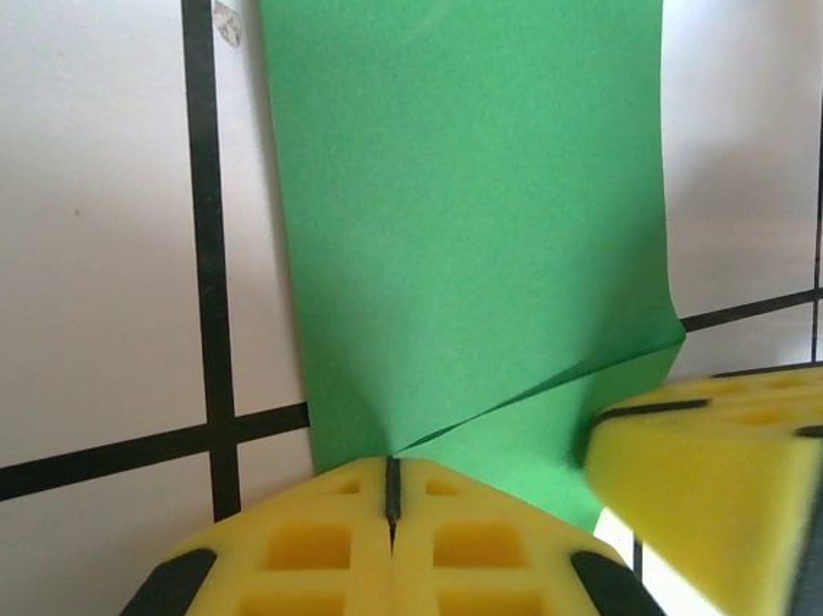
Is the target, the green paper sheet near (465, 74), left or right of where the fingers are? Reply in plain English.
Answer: I'm going with right.
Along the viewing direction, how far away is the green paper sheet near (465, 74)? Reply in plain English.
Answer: Estimated at 99 mm.
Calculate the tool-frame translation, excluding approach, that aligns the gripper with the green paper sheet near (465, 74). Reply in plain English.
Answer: You'd move 13 mm to the right and 60 mm up.
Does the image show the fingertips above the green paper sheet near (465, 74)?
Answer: No.
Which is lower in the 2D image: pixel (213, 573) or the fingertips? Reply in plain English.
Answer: Pixel (213, 573) is lower in the 2D image.
